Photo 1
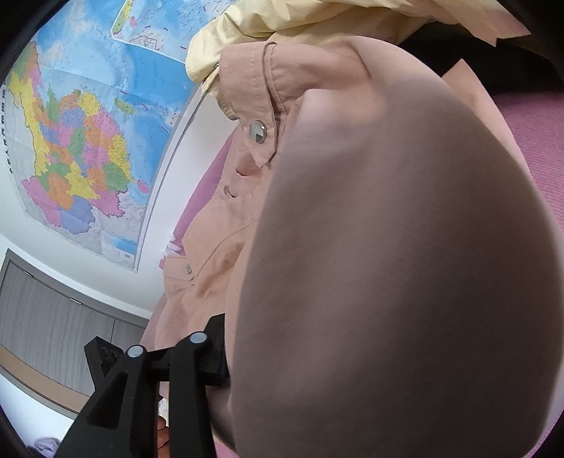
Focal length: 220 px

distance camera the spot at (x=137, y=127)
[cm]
26.0 cm
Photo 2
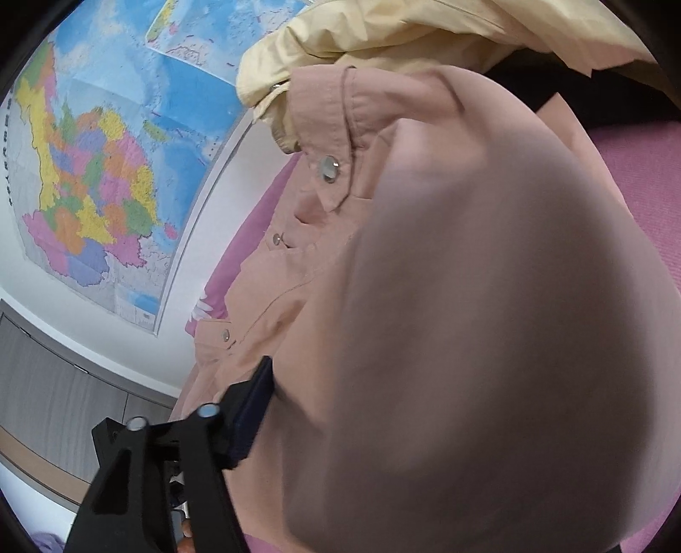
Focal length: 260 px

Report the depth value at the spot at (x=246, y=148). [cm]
27.8 cm
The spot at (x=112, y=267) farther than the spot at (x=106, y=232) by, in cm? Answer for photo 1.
19.6 cm
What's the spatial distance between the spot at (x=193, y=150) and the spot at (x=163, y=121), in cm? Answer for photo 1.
7.6 cm
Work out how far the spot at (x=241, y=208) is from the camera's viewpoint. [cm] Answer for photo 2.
35.1 cm
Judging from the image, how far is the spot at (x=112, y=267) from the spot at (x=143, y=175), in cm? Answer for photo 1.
60.6 cm
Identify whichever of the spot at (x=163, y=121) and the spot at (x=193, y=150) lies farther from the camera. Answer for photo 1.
the spot at (x=193, y=150)
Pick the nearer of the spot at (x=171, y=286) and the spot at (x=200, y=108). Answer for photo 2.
the spot at (x=200, y=108)
